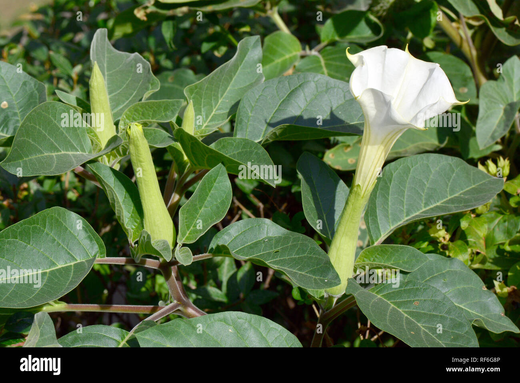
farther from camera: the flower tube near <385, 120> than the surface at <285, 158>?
nope
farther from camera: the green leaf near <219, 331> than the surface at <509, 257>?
nope
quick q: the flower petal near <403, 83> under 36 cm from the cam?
nope
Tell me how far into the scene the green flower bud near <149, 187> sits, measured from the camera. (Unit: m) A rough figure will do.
around 0.47 m
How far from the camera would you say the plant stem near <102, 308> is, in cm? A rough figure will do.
around 50 cm
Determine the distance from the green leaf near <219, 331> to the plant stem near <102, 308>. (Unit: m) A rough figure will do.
around 0.10 m
